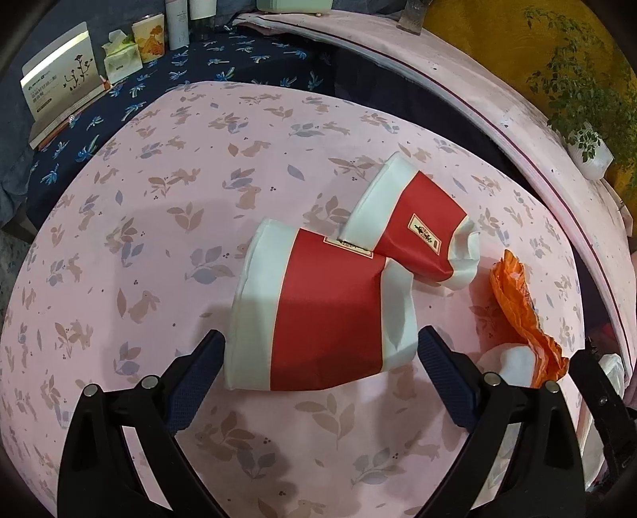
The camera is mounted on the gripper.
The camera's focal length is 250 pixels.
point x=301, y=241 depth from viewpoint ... 4.8 in
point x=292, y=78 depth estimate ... 17.3 in
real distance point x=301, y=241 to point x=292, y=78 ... 20.1 in
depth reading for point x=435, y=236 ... 5.6 in
